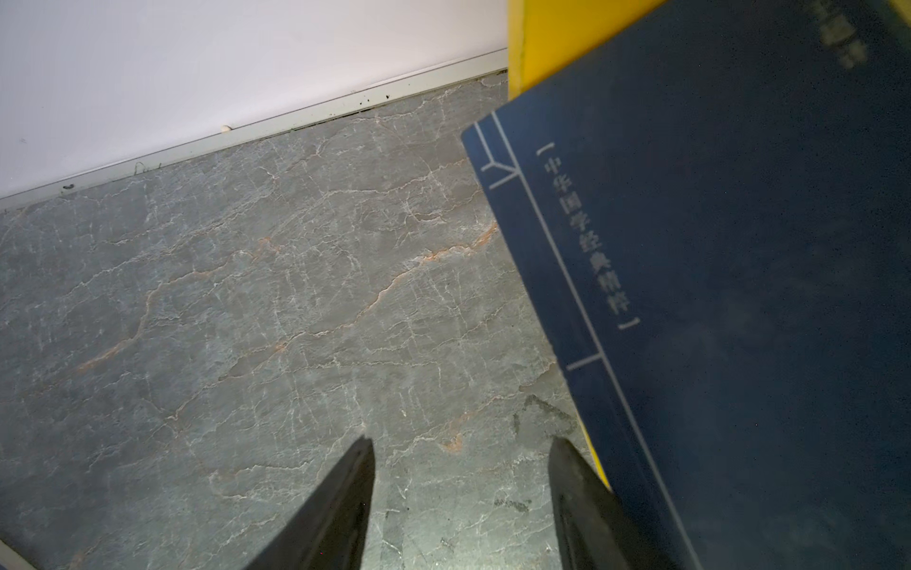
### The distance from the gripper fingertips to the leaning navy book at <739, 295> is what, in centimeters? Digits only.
8.0

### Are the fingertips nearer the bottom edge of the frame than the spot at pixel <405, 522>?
no

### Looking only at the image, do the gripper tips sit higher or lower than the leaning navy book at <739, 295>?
lower

